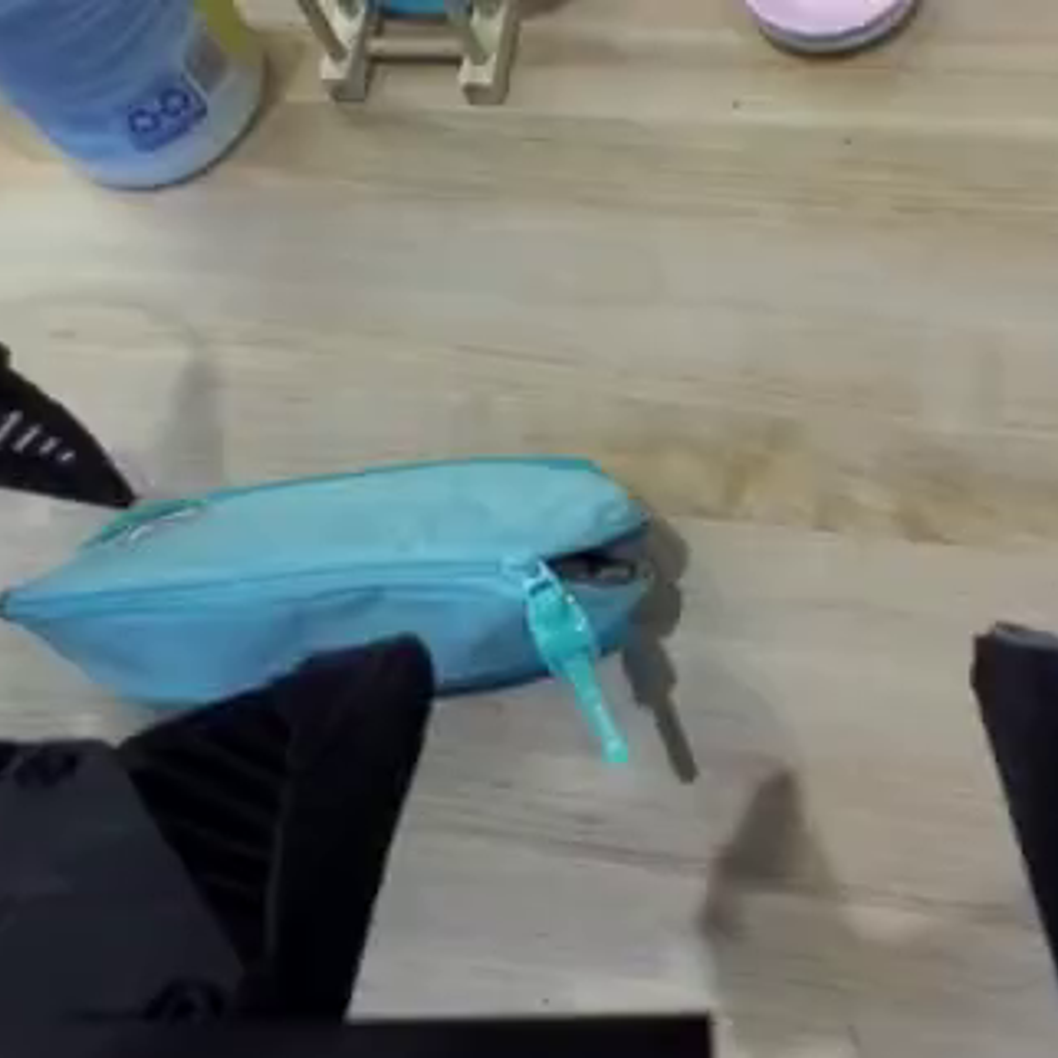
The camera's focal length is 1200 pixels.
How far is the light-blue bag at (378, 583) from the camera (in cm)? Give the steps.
Real size: about 19.4 cm
Endpoints: (84, 547), (629, 614)
Size in the image = sqrt((629 - 84)^2 + (614 - 547)^2) = 549 px
Depth = focal length * real size / size in the image = 1200 * 19.4 / 549 = 42.4 cm
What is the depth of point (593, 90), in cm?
54.2
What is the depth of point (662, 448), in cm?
48.7
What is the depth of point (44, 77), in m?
0.487
